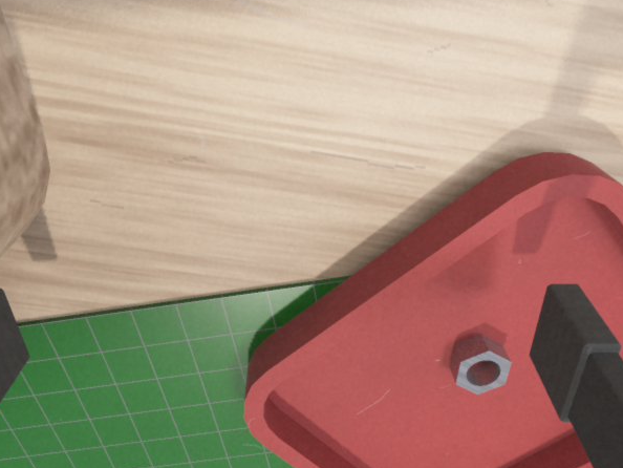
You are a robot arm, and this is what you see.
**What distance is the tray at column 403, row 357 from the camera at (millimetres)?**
139

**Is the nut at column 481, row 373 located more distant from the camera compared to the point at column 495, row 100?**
Yes.

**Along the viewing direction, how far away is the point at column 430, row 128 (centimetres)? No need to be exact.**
11

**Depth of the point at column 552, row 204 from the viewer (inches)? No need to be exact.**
5

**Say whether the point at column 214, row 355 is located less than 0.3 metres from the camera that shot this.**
Yes.

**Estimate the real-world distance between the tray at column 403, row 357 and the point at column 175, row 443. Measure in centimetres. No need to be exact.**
7

